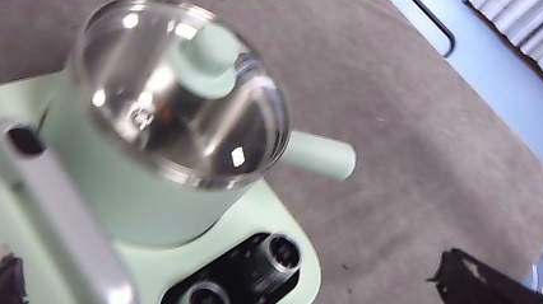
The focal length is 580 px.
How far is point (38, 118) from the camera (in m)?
0.422
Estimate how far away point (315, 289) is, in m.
0.456
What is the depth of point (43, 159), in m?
0.320
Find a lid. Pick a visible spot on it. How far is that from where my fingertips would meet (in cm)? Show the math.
Where the fingertips would meet: at (237, 270), depth ≈ 12.3 cm
Lid: at (167, 76), depth ≈ 37.2 cm
Forward = object depth − fingertip depth = 37.2 − 12.3 = 24.9 cm
Right of the fingertips ≈ -4.3 cm
Down from the fingertips ≈ -6.5 cm
Straight-line distance = √(forward² + right² + down²) = √(24.9² + (-4.3)² + (-6.5)²) = 26.1 cm
